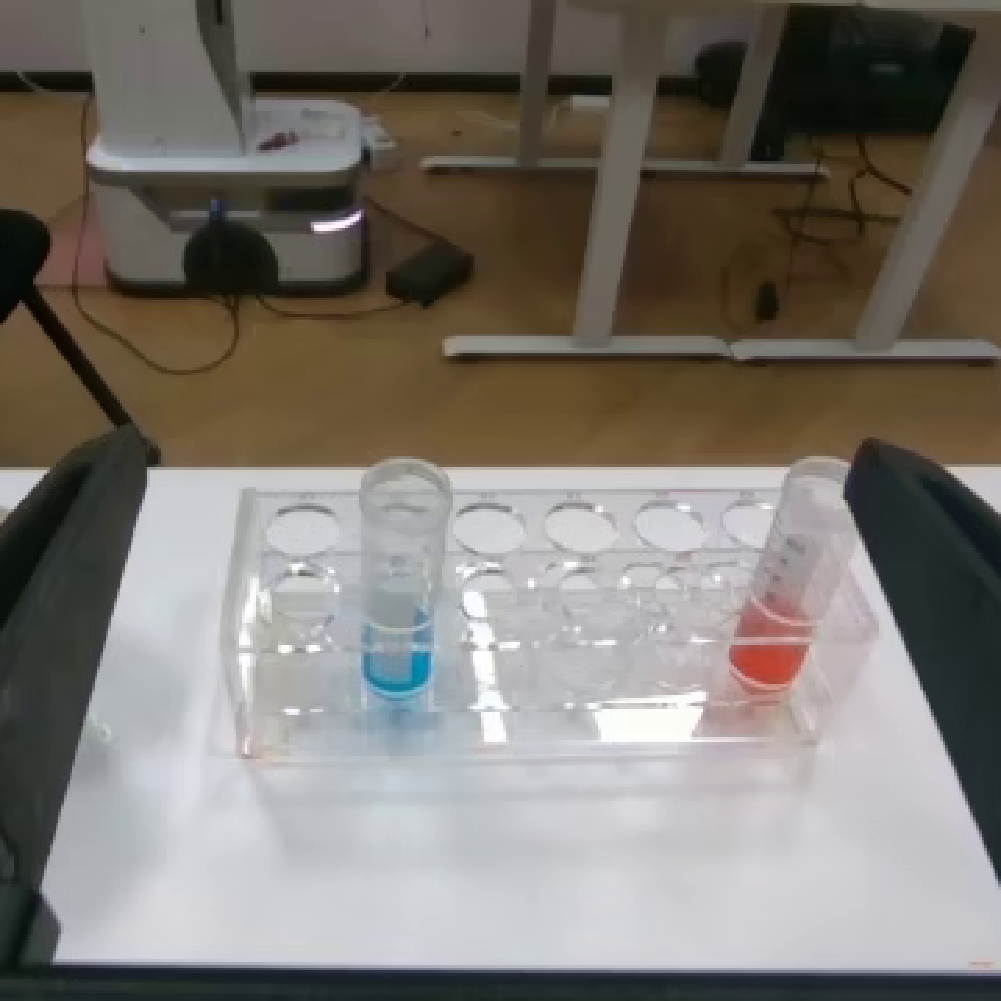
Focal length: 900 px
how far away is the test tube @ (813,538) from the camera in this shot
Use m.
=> 0.304 m
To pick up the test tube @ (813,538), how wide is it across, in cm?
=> 2.9 cm
